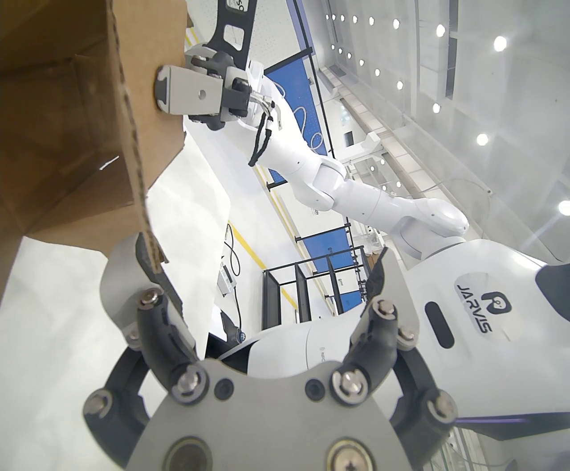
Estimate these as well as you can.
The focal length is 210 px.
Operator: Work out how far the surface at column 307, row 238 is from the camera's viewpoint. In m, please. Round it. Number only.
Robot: 4.0
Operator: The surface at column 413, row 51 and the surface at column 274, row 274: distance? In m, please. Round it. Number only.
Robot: 4.7
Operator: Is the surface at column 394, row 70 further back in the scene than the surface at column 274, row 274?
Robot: Yes.
